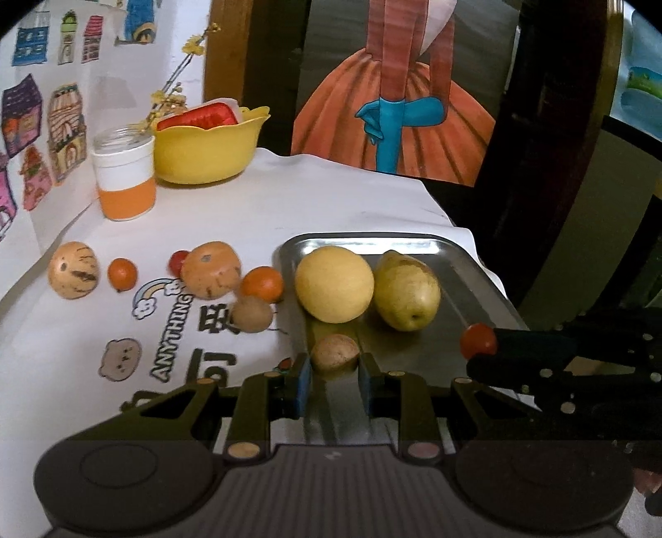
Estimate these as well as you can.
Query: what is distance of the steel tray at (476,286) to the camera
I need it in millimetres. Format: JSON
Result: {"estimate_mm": 286}
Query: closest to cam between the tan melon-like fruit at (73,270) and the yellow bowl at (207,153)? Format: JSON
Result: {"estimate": "tan melon-like fruit"}
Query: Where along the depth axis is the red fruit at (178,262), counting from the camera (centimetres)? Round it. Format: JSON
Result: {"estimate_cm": 24}
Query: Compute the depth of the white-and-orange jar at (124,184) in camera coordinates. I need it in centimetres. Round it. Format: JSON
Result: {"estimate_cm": 28}
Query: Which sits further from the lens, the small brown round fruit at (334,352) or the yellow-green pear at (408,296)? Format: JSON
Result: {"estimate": "yellow-green pear"}
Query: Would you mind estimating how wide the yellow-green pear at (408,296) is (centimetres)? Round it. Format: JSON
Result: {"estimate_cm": 5}
